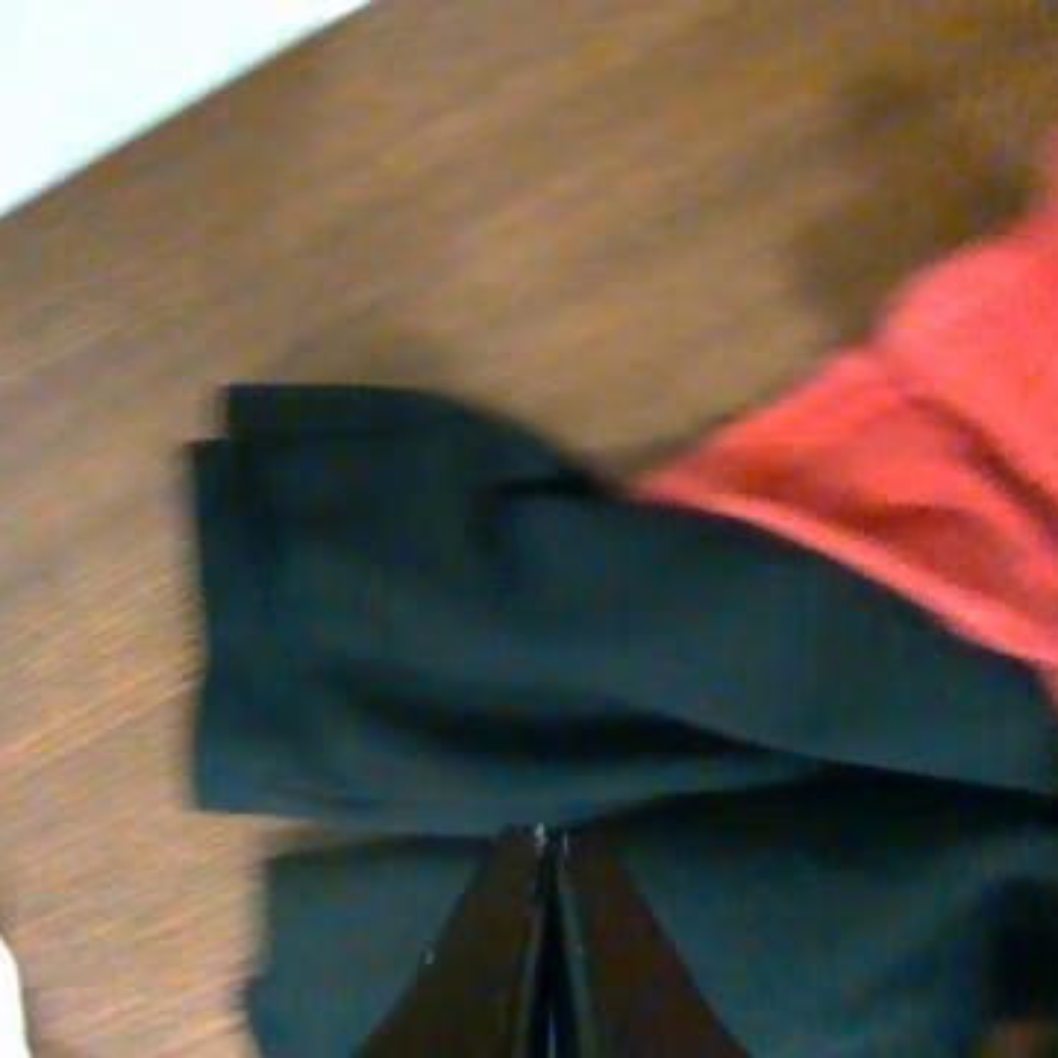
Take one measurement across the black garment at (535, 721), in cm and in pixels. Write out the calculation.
Real span: about 18.2 cm
Edge pixels: (198, 723), (1056, 720)
Apparent span = sqrt((1056 - 198)^2 + (723 - 720)^2) = 858 px
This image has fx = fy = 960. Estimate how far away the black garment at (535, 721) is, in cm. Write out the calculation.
Distance = focal length * real span / apparent span = 960 * 18.2 / 858 = 20.4 cm
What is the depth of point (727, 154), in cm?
22.5
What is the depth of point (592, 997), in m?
0.060
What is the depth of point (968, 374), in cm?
19.3
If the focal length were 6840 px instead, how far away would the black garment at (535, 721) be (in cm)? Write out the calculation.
Distance = focal length * real span / apparent span = 6840 * 18.2 / 858 = 145.1 cm
